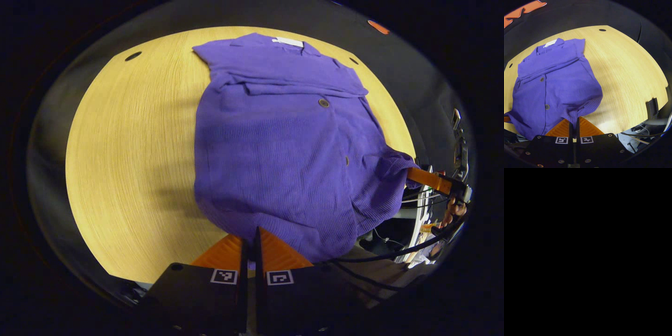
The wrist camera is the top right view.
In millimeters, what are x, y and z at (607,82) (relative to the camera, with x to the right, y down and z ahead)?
(65, -6, 238)

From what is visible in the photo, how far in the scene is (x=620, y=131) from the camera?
0.561ft

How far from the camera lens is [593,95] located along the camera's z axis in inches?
8.52

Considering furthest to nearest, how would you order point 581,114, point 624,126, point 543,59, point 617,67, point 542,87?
point 543,59, point 617,67, point 542,87, point 624,126, point 581,114

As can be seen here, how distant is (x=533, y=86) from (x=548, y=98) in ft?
0.312

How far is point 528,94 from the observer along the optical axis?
222 millimetres

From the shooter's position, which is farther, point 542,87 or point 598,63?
point 598,63

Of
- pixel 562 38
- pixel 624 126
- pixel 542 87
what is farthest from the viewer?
pixel 562 38

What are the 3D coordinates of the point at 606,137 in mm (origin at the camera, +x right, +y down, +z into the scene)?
(28, 71, 67)

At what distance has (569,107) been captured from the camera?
0.199m

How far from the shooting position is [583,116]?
0.649ft

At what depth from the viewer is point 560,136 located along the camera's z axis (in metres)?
0.070

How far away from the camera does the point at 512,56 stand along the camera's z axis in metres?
0.397

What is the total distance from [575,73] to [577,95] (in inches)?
3.52

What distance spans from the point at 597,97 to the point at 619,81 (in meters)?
0.099

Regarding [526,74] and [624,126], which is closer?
[624,126]

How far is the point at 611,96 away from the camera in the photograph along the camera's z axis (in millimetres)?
219

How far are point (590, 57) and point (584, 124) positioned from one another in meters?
0.267

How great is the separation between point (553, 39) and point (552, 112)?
53.7cm

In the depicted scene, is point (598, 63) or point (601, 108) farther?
point (598, 63)

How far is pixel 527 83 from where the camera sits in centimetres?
24.8

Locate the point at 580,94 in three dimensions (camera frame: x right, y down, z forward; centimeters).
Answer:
(-2.1, 3.6, 22.0)

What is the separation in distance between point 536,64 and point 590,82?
0.259 metres
